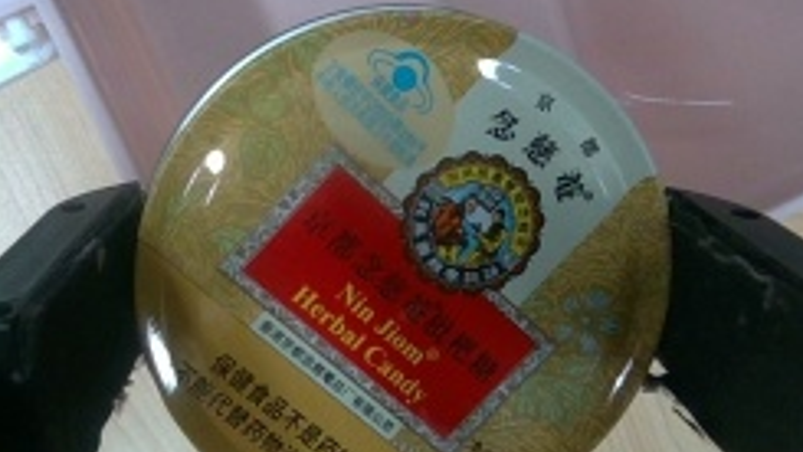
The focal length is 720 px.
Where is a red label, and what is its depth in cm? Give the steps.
Pixel: (404, 266)
Edge pixels: (290, 218), (487, 395)
Span in pixels = sqrt((487 - 290)^2 + (395 - 218)^2) = 265 px
Actual span: about 3.3 cm
Distance from the camera = focal length * actual span / span in pixels = 720 * 3.3 / 265 = 9.0 cm
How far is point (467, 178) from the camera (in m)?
0.083
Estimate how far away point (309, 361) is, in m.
0.086
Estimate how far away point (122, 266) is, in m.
0.087
